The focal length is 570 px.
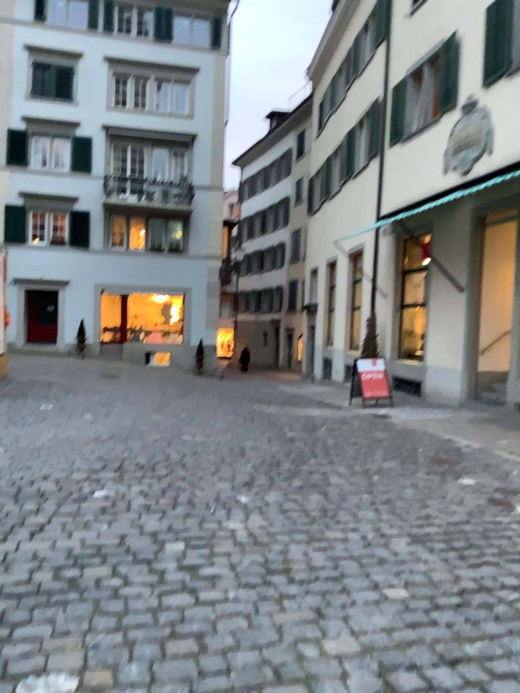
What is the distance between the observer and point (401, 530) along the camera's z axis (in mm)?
4039

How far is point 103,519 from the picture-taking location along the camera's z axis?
3.85 meters

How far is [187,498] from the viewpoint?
14.7 ft

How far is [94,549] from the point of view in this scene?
10.9 ft

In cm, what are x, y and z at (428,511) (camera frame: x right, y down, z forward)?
(133, 136, 453)

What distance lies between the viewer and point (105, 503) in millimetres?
4199

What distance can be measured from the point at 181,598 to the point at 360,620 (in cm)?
86

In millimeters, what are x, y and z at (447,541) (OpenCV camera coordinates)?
(1258, 1356, 3836)

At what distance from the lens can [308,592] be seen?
293 centimetres

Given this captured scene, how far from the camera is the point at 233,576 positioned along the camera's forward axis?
3.08m

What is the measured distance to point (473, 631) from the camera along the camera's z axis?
2631 mm

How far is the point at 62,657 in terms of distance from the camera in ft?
7.32

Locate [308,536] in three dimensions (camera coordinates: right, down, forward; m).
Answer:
(0.33, 1.31, 3.82)

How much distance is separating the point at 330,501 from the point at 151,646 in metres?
2.58
